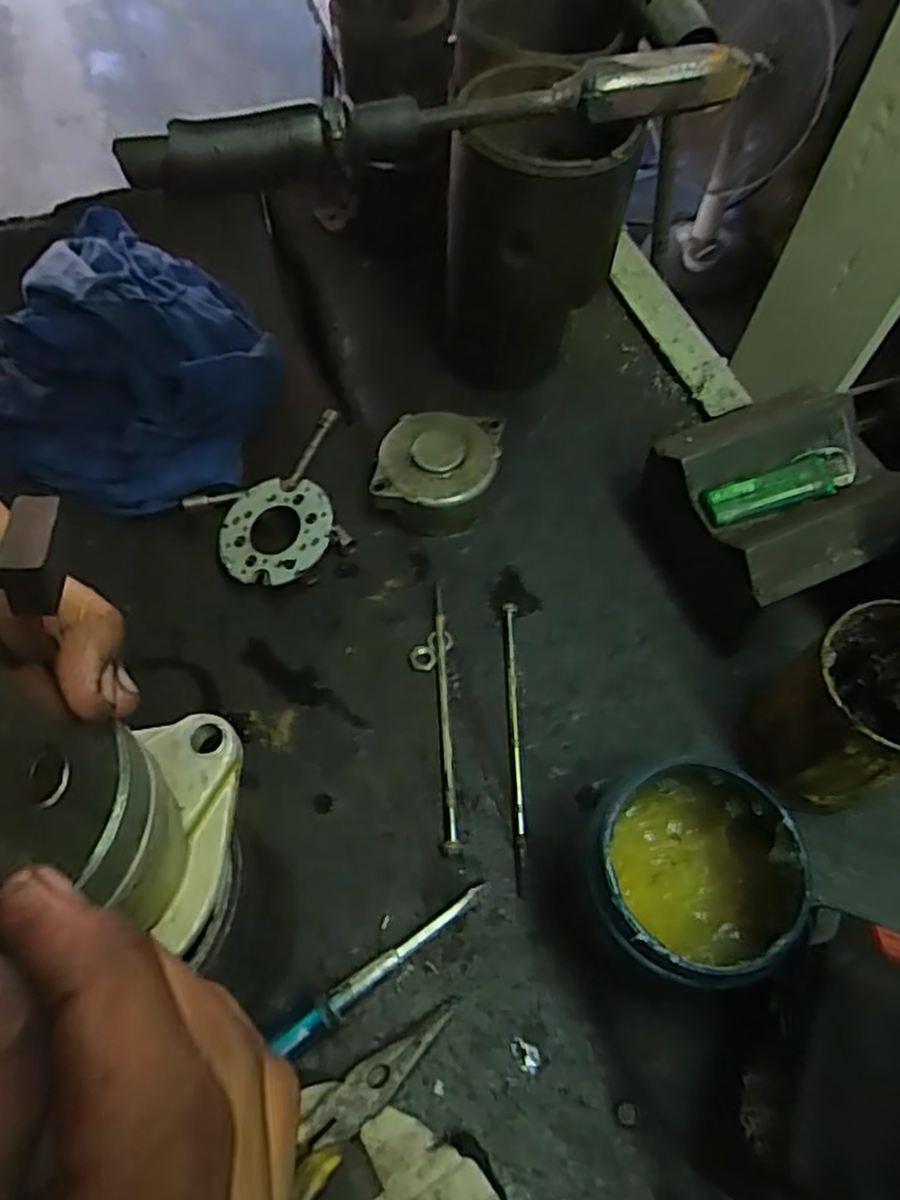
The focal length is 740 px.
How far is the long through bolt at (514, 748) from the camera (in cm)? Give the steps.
Edges: (508, 601), (521, 895)
Actual span parallel to the image plane ≈ 16.8 cm
Span in pixels = √((521 - 508)² + (895 - 601)²) = 294 px
Distance = focal length · actual span / span in pixels = 740 · 16.8 / 294 = 42.3 cm
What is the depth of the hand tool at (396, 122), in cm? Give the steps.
Edges: (124, 171), (756, 66)
Actual span parallel to the image plane ≈ 27.8 cm
Span in pixels = √((756 - 124)² + (171 - 66)²) = 641 px
Distance = focal length · actual span / span in pixels = 740 · 27.8 / 641 = 32.1 cm
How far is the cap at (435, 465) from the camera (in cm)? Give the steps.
Edges: (376, 459), (500, 459)
Actual span parallel to the image plane ≈ 8.3 cm
Span in pixels = 500 - 376 = 124 px
Distance = focal length · actual span / span in pixels = 740 · 8.3 / 124 = 49.5 cm
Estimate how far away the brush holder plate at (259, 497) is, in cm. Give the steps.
Edges: (184, 510), (338, 413)
Actual span parallel to the image plane ≈ 12.1 cm
Span in pixels = √((338 - 184)² + (510 - 413)²) = 182 px
Distance = focal length · actual span / span in pixels = 740 · 12.1 / 182 = 49.2 cm
